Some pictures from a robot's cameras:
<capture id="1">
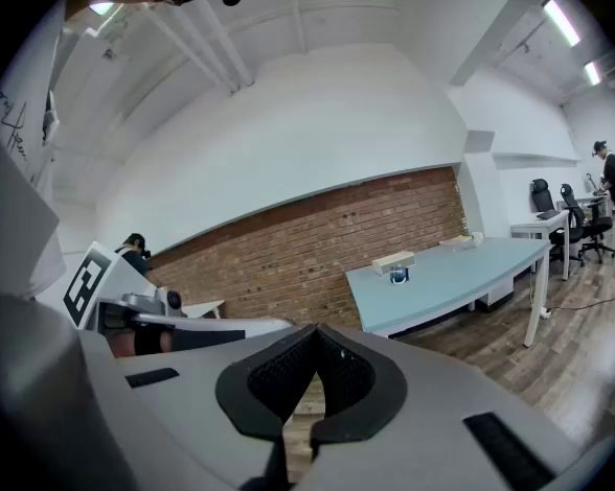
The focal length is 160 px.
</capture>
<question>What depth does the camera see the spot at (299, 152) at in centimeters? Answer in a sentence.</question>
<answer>It's roughly 110.7 cm from the lens.</answer>
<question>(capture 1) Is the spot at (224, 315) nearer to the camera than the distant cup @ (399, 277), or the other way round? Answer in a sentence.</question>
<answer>The distant cup @ (399, 277) is closer to the camera.</answer>
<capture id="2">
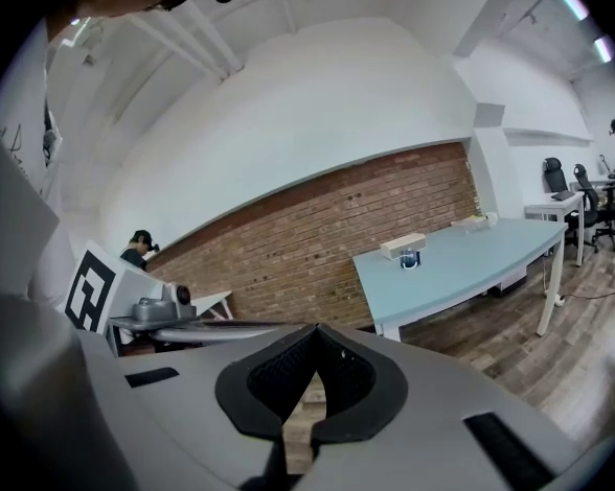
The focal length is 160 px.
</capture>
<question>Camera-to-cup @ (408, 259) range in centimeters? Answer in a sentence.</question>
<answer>It's about 62.8 cm away.</answer>
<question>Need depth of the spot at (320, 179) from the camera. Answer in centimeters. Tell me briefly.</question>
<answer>Depth: 114.2 cm.</answer>
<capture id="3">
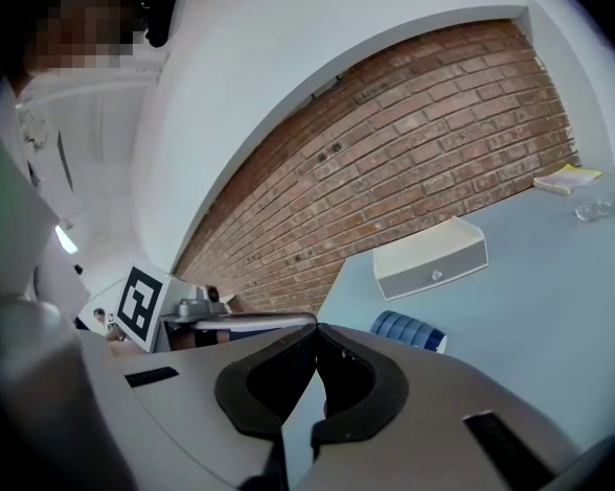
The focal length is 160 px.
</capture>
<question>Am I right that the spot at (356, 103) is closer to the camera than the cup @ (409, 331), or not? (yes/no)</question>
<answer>No.</answer>
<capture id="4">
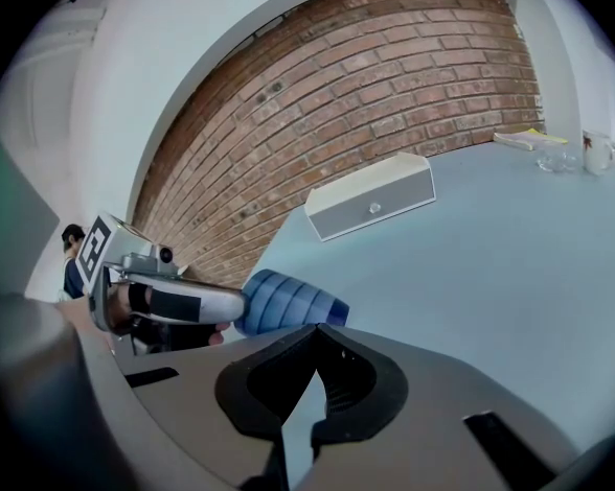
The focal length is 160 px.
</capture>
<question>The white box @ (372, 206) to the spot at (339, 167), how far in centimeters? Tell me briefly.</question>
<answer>Best guess: 34.8 cm.</answer>
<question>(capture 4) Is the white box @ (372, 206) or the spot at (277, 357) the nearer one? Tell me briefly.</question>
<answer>Should be the spot at (277, 357).</answer>
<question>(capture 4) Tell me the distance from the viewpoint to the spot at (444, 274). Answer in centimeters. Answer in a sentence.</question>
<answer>The spot at (444, 274) sits about 14.0 cm away.</answer>
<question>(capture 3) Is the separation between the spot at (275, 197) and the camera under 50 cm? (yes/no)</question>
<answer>No.</answer>
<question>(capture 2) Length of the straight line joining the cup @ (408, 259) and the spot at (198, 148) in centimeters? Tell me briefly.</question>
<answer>Somewhere around 178.9 cm.</answer>
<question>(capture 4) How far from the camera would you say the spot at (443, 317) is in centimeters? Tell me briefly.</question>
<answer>11.0 cm or so.</answer>
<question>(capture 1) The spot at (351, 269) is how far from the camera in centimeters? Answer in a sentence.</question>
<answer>It's roughly 122.6 cm from the lens.</answer>
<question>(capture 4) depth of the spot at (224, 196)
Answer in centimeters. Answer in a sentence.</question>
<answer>It's 72.1 cm away.</answer>
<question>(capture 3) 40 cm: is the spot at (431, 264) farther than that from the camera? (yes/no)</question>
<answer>No.</answer>
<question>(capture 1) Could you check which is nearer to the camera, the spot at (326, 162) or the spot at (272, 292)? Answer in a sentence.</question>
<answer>The spot at (326, 162) is closer.</answer>
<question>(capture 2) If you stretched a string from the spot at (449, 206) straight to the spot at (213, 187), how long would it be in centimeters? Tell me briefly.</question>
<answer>Just about 191.8 cm.</answer>
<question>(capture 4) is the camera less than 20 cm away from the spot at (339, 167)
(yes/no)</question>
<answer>No.</answer>
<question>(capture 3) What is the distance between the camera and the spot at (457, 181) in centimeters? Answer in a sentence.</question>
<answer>Its depth is about 39.3 cm.</answer>
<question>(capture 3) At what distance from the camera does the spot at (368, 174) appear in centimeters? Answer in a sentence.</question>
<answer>The spot at (368, 174) sits about 53.7 cm away.</answer>
